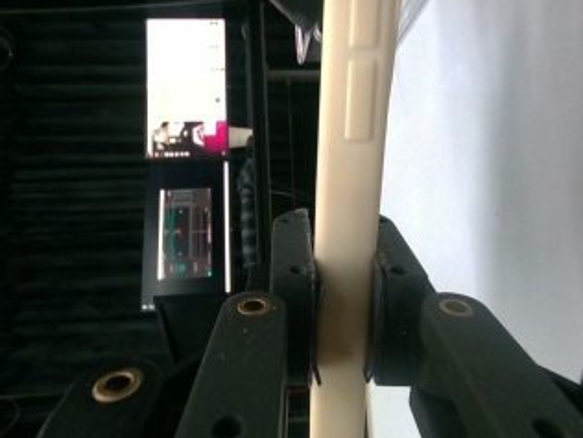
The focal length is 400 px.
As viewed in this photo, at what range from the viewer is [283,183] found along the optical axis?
1.92 metres

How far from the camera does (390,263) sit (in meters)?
0.08

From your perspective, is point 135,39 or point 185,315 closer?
point 185,315

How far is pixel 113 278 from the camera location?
1974 millimetres

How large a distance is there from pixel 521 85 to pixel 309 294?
0.508 feet

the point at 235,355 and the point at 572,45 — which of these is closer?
the point at 235,355

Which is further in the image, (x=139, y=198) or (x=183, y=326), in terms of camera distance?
(x=139, y=198)

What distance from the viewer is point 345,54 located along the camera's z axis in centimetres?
7.8

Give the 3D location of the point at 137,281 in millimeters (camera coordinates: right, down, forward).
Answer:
(-757, 309, 1973)

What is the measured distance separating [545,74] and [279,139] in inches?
71.64

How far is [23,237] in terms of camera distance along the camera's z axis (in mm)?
1993

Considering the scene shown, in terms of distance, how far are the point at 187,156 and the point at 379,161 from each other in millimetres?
1776

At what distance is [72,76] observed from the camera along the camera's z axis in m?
2.10

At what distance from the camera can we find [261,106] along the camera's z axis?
4.500 ft

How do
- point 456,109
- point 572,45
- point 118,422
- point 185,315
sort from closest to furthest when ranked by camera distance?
point 118,422, point 572,45, point 456,109, point 185,315

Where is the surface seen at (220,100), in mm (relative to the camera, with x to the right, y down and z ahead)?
(-318, -529, 1797)

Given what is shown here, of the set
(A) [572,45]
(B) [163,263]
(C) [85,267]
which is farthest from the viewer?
(C) [85,267]

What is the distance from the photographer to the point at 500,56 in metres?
0.19

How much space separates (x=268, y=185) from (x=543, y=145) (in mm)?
1147

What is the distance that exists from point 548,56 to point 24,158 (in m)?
2.40

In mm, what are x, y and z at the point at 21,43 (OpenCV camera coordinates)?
(-1433, -930, 2119)

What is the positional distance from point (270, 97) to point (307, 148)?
0.32m

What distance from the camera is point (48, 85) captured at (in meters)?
2.09
